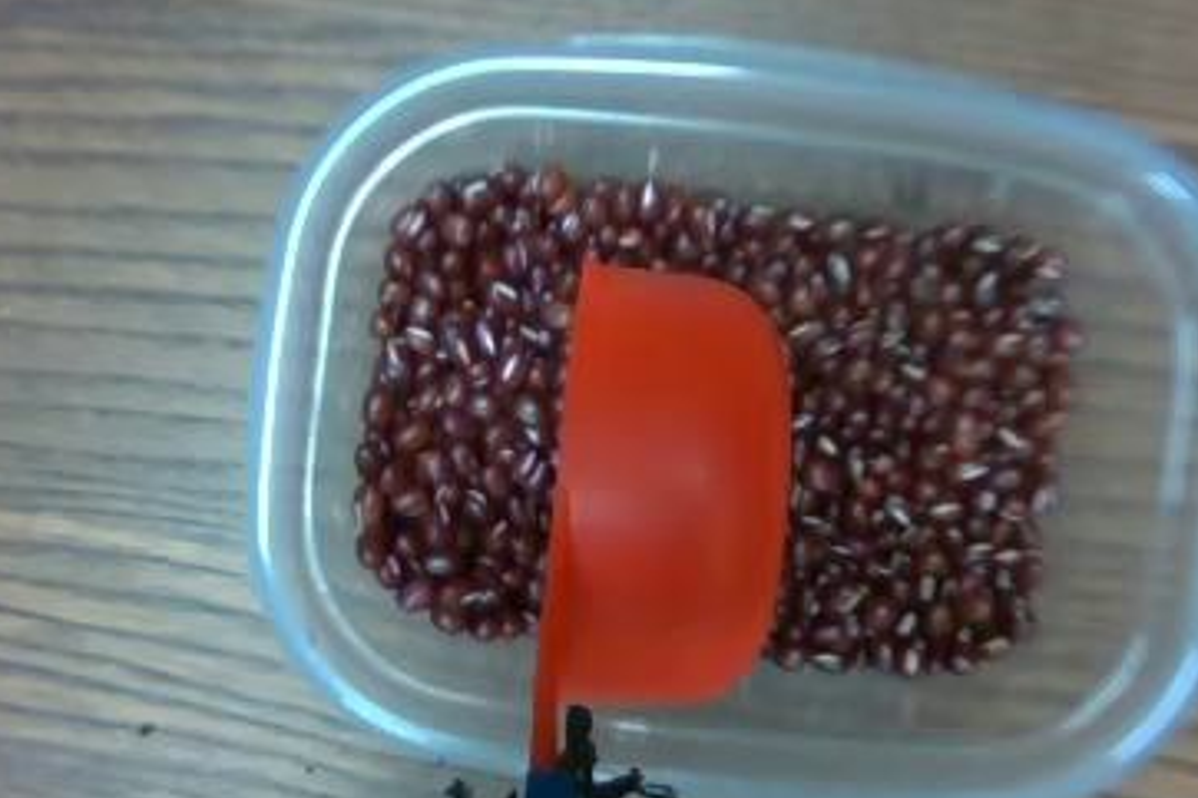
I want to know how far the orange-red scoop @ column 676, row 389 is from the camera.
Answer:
I'd estimate 13.0 centimetres.
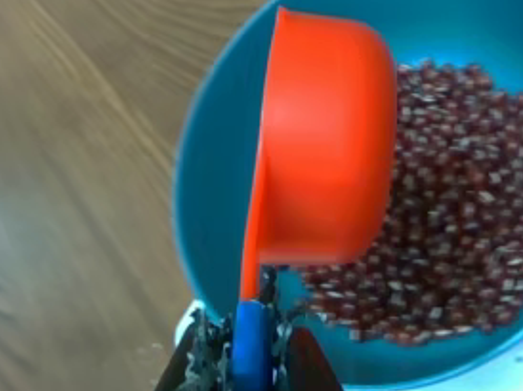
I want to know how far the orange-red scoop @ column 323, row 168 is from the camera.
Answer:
I'd estimate 12.9 centimetres.
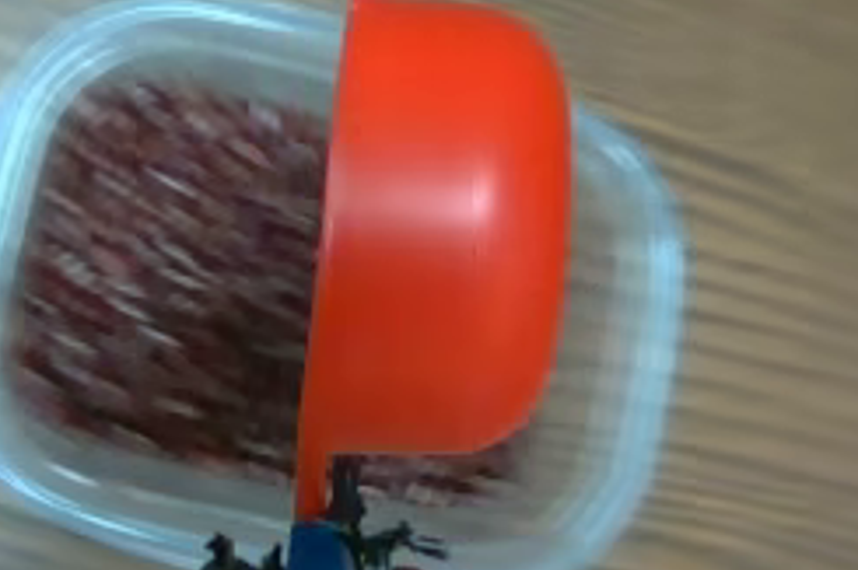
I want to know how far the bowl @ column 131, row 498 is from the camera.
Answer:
I'd estimate 23.4 centimetres.
